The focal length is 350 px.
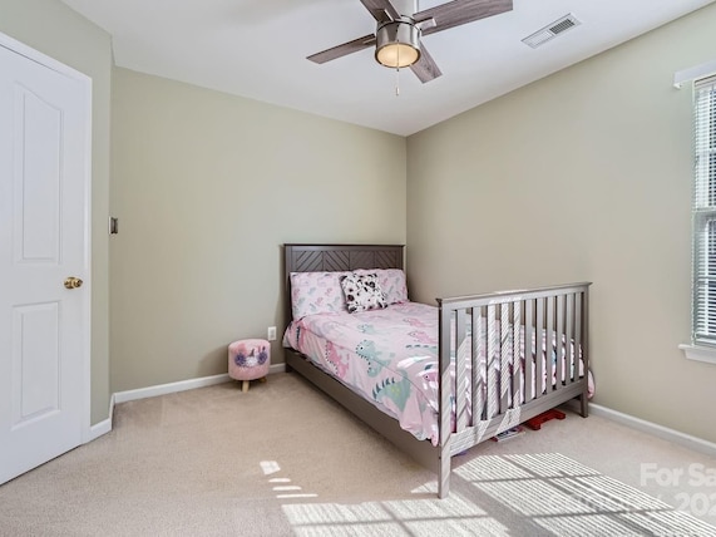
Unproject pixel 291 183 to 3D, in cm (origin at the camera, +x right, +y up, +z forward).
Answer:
(-64, 83, 346)

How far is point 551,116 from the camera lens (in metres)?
2.65

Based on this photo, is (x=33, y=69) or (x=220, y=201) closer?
(x=33, y=69)

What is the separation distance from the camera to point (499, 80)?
2.79 metres

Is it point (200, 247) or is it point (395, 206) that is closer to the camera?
point (200, 247)

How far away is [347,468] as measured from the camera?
186cm

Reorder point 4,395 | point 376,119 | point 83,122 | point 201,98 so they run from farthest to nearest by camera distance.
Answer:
point 376,119
point 201,98
point 83,122
point 4,395

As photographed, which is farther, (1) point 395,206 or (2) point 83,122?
(1) point 395,206

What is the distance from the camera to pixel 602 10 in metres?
1.95

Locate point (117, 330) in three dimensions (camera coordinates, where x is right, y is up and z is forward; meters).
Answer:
(-1.82, -0.47, 2.72)

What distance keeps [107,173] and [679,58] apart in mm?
3533

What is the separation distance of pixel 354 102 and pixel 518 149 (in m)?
1.53

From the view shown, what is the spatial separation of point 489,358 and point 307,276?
1915 millimetres

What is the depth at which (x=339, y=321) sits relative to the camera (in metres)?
2.86

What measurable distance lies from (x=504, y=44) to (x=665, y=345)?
2.16 meters

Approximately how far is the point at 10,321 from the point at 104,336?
20.8 inches

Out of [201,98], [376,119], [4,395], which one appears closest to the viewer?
[4,395]

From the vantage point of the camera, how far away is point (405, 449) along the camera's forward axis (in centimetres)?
186

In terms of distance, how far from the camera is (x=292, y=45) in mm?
2394

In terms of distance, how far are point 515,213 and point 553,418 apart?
1.59 m

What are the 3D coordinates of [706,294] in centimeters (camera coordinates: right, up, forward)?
(196, -14, 192)

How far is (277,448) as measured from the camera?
6.80 feet

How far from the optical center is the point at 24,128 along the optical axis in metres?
1.85
